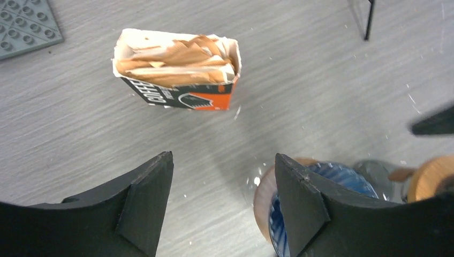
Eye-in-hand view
Query: Where is the box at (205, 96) left-right relative to the gripper fingers, and how far? (in inches)
Result: 1.0 inches to the left
Query: I need the approach-axis distance from the fingertips to the box. (in inches)
Result: 5.9 inches
